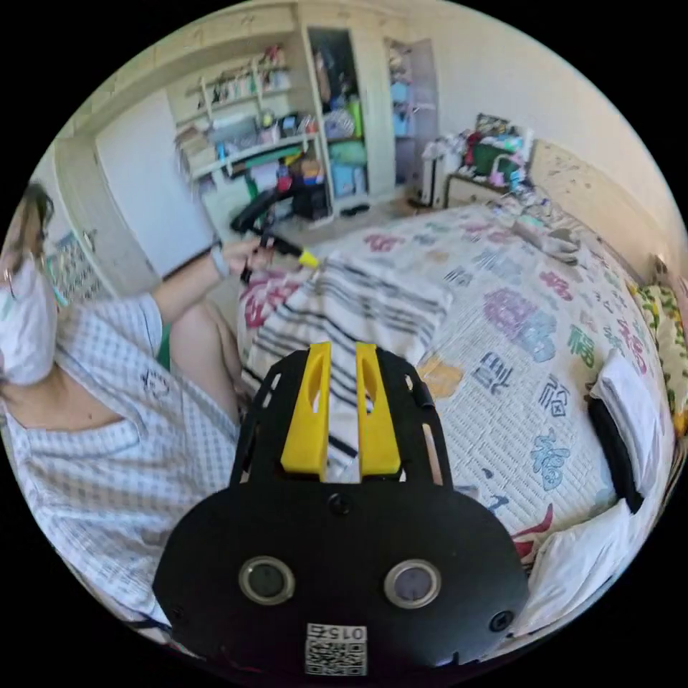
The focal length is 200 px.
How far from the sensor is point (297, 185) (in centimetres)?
158.6

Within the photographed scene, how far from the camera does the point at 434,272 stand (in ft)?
1.36

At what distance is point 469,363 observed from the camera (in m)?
0.28

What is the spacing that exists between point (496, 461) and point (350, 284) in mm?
389

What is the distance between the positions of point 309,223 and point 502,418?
2.13m

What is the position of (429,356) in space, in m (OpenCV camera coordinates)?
(0.139, 0.013, 0.305)

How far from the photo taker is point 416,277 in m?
0.41

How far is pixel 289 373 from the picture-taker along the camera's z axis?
0.307ft

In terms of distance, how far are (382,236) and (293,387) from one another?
598mm

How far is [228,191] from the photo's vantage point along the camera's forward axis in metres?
1.23

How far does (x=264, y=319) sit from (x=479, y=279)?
0.48m

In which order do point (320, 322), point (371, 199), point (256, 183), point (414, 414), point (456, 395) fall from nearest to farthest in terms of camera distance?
point (414, 414) < point (456, 395) < point (320, 322) < point (256, 183) < point (371, 199)

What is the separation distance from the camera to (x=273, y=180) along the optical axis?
1532mm

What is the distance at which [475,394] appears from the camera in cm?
25.6

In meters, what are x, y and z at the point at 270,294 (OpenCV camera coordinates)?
(-0.157, -0.119, 0.418)

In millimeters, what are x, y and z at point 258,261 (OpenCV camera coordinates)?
(-201, -209, 434)

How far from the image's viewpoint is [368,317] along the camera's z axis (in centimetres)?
34.2

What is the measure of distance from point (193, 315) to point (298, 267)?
29.4 cm

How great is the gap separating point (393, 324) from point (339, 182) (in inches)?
86.34

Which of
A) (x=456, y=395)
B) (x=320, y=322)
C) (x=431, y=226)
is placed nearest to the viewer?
(x=456, y=395)

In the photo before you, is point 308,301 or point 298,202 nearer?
point 308,301

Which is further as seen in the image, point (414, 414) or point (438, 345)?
point (438, 345)

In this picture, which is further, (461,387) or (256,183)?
(256,183)
